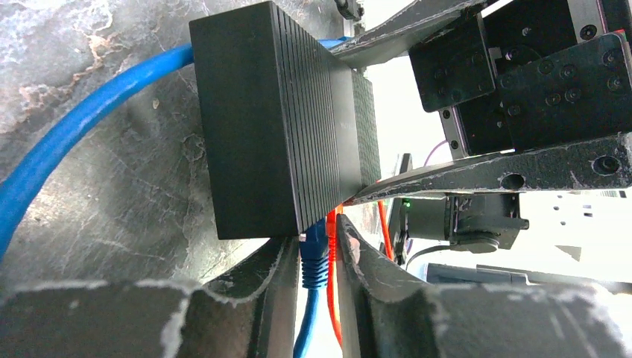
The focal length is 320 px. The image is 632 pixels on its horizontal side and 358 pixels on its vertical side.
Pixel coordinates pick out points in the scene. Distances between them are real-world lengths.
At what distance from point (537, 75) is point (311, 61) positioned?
11.0cm

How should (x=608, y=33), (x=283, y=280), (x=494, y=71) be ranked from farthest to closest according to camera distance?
(x=494, y=71) → (x=608, y=33) → (x=283, y=280)

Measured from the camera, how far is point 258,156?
0.308 ft

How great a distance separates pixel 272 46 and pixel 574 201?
1.363 feet

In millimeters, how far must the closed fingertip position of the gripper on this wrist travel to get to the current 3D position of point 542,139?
117

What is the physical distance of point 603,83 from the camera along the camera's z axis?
132 millimetres

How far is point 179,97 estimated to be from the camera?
120 millimetres

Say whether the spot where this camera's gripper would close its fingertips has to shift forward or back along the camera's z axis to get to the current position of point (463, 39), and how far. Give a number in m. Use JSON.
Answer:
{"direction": "forward", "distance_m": 0.025}

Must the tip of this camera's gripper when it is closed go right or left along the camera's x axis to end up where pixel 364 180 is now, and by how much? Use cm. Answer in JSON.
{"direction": "right", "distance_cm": 2.6}

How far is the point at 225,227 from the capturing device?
0.098 metres

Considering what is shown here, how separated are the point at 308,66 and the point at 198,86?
3.9 centimetres

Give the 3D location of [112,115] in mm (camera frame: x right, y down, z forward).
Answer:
(-64, -20, 97)

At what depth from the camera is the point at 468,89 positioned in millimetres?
180

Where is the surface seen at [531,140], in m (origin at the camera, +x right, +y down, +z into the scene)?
(0.105, -0.020, 0.161)

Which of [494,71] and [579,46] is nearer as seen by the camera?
[579,46]

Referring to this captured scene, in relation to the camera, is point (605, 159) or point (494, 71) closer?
point (605, 159)

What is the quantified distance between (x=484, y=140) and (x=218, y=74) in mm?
162

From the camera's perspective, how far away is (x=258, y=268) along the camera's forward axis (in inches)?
3.35

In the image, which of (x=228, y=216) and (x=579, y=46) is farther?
(x=579, y=46)

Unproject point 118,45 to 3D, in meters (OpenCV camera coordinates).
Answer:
(-0.063, -0.042, 0.099)

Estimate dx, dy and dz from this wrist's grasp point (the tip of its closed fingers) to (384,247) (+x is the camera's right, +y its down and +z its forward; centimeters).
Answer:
(8.1, 6.5, 25.3)

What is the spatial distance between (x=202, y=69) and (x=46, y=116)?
0.135ft

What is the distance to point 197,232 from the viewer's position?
5.09 inches

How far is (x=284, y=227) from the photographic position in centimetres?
9.5

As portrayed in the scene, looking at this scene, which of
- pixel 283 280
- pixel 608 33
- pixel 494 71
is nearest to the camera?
pixel 283 280

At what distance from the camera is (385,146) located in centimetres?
40.4
